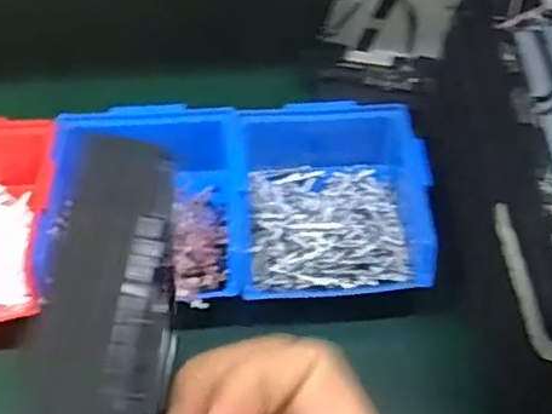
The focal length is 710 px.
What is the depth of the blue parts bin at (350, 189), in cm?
49.9
